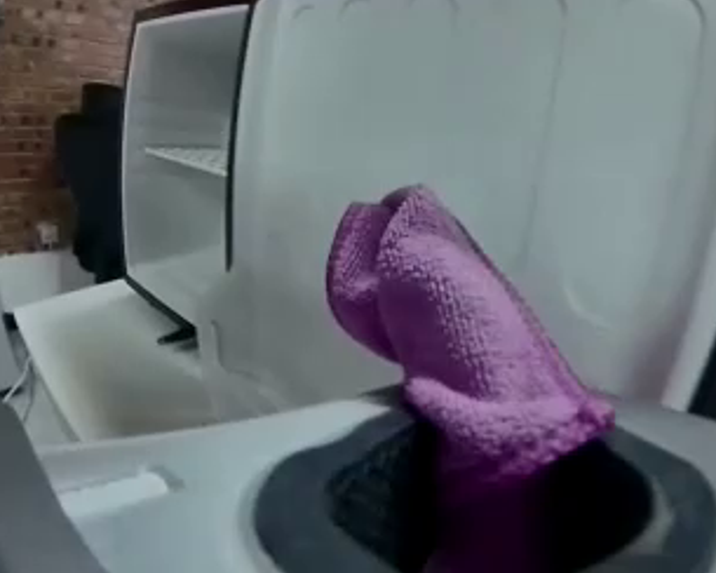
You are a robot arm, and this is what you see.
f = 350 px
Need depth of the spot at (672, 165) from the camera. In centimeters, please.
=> Approximately 8.7 cm.
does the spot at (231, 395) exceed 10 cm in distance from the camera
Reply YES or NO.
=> YES.
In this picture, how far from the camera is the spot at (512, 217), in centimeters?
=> Approximately 14.3 cm.
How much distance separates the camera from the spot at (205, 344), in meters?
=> Approximately 0.331 m.
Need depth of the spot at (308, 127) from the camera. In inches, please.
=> Approximately 9.5 in.
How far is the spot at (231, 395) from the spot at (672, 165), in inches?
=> Approximately 14.2 in.
